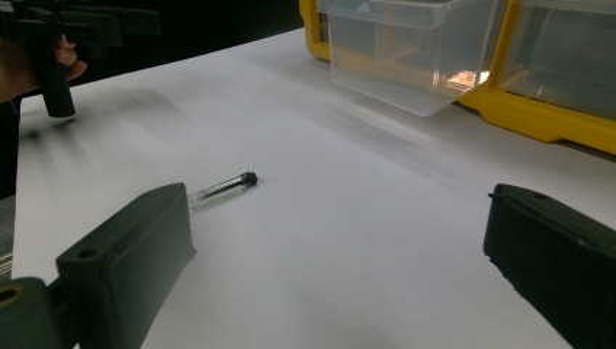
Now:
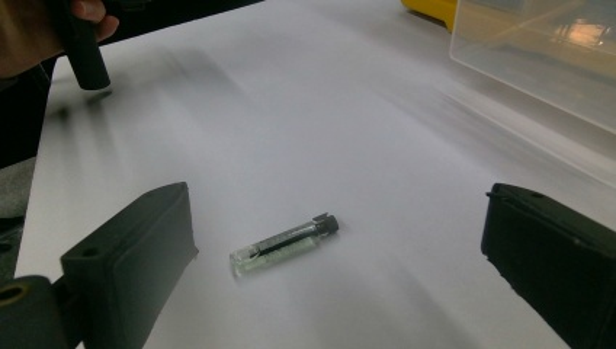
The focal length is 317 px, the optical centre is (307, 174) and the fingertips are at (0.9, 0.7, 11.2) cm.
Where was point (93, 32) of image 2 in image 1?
[65, 73]
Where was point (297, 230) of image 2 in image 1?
[229, 182]
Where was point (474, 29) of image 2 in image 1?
[346, 64]
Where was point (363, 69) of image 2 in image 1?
[280, 95]
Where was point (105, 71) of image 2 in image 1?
[72, 103]
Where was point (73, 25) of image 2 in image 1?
[49, 67]
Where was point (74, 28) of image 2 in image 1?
[50, 69]
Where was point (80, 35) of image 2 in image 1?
[54, 74]
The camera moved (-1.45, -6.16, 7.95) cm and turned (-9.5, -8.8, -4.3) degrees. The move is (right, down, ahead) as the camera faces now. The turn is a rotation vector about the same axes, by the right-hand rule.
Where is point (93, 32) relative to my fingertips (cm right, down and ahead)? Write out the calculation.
Same point in image 1: (65, 73)
Lens distortion: small
Corrected for the turn = (65, 73) rotated by (9.5, 8.8, 4.3) degrees = (131, 9)
Shift in x = 131 − 93 = 38 px
Pixels from centre = 131 − 307 = -176 px
Depth = (focal length × move right − pixels from centre × move ahead) ÷ shift = (317 × (-1.45) − (-176) × 7.95) ÷ 38 = (-459.65 − (-1399.2)) ÷ 38 = 939.55 ÷ 38 = 24.7 cm
Right of the camera ≈ -16.9 cm
Down from the camera ≈ -11.1 cm
Offset = (right, down, depth) − fingertips = (-16.9, -11.1, 24.7) − (0.9, 0.7, 11.2) = (-17.8, -11.8, 13.5) cm
Is that point where the fingertips would close? no
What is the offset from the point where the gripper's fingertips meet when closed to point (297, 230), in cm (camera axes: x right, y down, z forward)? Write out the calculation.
Same point in image 1: (229, 182)
Lens distortion: small
Corrected for the turn = (229, 182) rotated by (9.5, 8.8, 4.3) degrees = (280, 126)
Shift in y = 126 − 230 = -104 px
Pixels from centre = 126 − 174 = -48 px
Depth = (focal length × move down − pixels from centre × move ahead) ÷ shift = (317 × (-6.16) − (-48) × 7.95) ÷ (-104) = (-1952.72 − (-381.6)) ÷ (-104) = -1571.12 ÷ (-104) = 15.1 cm
Right of the camera = (x − centre x) × depth ÷ focal length = (297 − 307) × 15.1 ÷ 317 = -0.5 cm
Down from the camera = (y − centre y) × depth ÷ focal length = (230 − 174) × 15.1 ÷ 317 = 2.7 cm
Offset = (right, down, depth) − fingertips = (-0.5, 2.7, 15.1) − (0.9, 0.7, 11.2) = (-1.4, 2.0, 3.9) cm
Is that point where the fingertips would close? no
